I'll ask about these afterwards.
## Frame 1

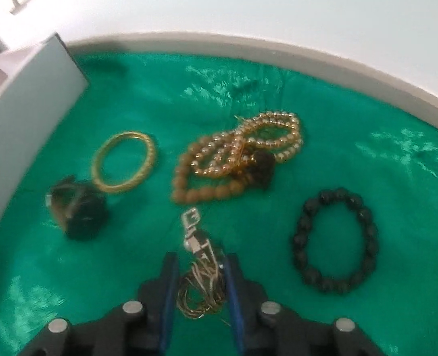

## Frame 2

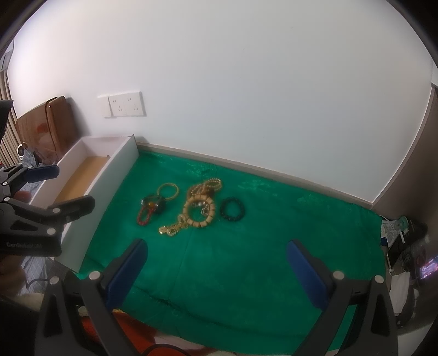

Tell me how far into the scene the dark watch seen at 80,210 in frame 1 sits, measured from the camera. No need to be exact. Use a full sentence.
The estimated depth of the dark watch seen at 80,210 in frame 1 from the camera is 17 centimetres.
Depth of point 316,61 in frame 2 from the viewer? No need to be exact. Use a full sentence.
Relative to the camera, point 316,61 in frame 2 sits at a depth of 24 centimetres.
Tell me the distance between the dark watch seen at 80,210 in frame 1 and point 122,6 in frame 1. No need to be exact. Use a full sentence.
In the real scene, the dark watch seen at 80,210 in frame 1 and point 122,6 in frame 1 are separated by 24 centimetres, point to point.
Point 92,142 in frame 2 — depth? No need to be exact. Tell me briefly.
The depth of point 92,142 in frame 2 is 55 centimetres.
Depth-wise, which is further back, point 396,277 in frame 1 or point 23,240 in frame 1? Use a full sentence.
Between point 396,277 in frame 1 and point 23,240 in frame 1, the one lying at greater depth is point 23,240 in frame 1.
